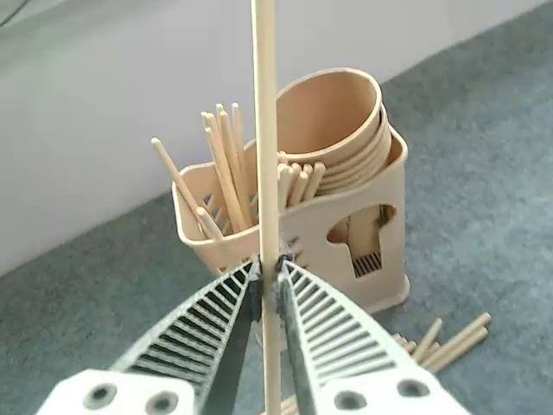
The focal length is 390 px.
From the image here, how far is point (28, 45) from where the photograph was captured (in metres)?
0.36

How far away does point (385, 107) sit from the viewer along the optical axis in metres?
0.52

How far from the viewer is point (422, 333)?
315mm

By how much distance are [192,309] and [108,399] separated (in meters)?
0.04

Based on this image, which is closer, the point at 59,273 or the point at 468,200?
the point at 468,200

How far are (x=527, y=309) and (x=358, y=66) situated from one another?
1.168ft

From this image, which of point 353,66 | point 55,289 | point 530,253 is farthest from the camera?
point 353,66

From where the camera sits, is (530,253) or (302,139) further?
(530,253)

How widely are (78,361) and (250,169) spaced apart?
272mm

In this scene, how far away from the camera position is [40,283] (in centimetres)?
47.7

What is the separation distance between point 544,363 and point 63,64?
48.5 cm

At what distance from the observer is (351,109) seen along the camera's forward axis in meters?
0.26

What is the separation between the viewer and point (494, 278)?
0.33 meters

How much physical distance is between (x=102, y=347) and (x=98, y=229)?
178 mm

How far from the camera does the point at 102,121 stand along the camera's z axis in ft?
1.44

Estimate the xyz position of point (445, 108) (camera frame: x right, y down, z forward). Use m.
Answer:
(0.210, -0.121, 0.487)

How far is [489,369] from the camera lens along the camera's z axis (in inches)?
11.23

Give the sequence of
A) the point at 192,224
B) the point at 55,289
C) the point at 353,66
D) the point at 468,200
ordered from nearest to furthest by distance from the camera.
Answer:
the point at 192,224 < the point at 468,200 < the point at 55,289 < the point at 353,66

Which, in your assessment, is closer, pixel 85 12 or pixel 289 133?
pixel 289 133

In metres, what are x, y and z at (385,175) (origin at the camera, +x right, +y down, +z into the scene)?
(0.065, -0.019, 0.233)

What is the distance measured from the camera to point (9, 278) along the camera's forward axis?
1.634ft

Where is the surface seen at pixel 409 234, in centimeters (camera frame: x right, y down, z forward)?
(12.9, 2.8, 38.0)

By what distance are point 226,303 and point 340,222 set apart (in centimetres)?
16.4
